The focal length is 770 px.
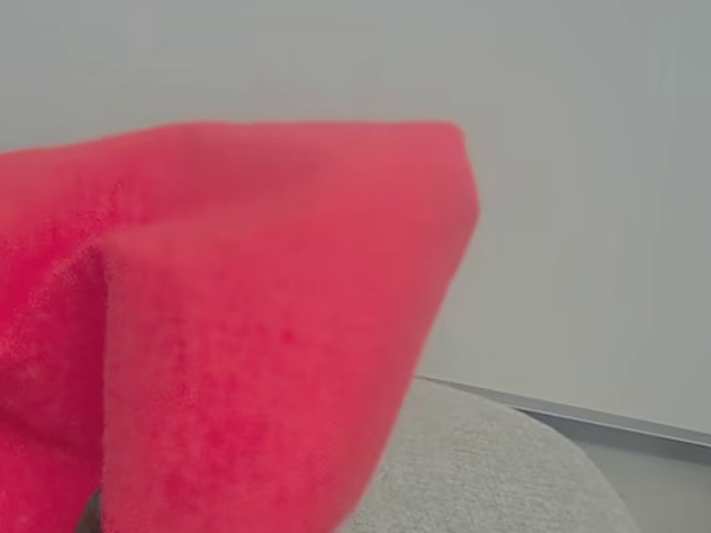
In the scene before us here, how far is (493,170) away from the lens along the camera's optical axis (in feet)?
1.827

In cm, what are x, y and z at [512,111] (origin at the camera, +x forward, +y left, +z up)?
(53.2, -8.9, 9.0)

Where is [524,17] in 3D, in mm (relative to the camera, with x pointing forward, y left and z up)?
(493, -86, 132)

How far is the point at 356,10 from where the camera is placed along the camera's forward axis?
475 millimetres

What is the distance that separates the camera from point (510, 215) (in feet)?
1.921

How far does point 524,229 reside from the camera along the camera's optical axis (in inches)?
23.49

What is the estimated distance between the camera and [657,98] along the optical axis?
0.540 m

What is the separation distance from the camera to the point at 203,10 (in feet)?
1.512

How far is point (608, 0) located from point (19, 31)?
1.071ft

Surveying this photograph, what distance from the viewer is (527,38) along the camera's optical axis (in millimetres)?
501

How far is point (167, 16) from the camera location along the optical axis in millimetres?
459

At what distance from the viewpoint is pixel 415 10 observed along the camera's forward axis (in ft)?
1.575

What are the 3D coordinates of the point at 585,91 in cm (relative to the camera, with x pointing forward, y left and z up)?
(53.0, -12.9, 9.8)
